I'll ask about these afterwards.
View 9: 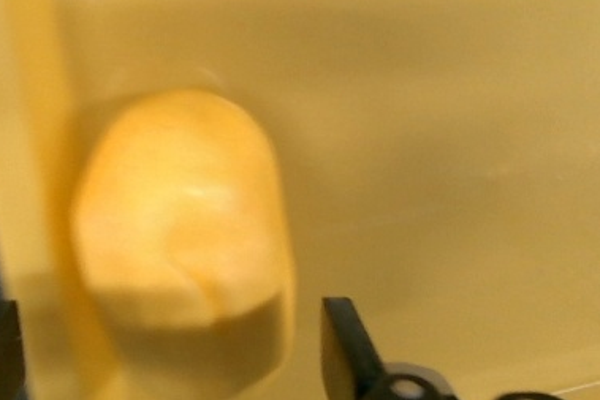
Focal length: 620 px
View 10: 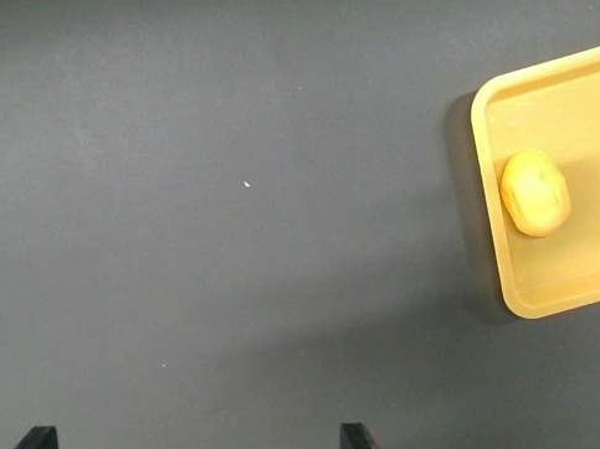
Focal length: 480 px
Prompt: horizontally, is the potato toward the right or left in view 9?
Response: left

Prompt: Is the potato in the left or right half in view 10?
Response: right

